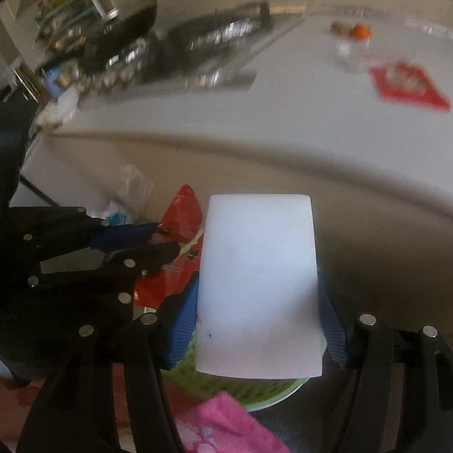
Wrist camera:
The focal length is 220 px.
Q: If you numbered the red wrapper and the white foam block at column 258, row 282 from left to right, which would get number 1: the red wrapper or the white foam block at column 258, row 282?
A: the red wrapper
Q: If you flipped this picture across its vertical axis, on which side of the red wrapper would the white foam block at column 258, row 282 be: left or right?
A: left
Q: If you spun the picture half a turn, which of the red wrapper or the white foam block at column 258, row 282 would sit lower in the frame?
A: the red wrapper
